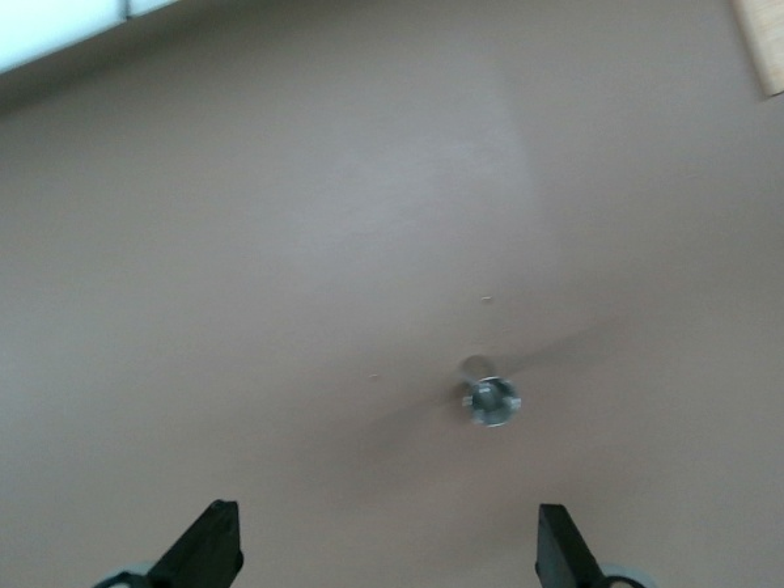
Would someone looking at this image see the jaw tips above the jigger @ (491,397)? No
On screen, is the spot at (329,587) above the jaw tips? No
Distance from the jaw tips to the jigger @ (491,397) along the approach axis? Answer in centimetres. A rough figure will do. 33 centimetres
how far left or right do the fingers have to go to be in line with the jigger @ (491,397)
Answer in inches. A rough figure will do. Right 3 inches
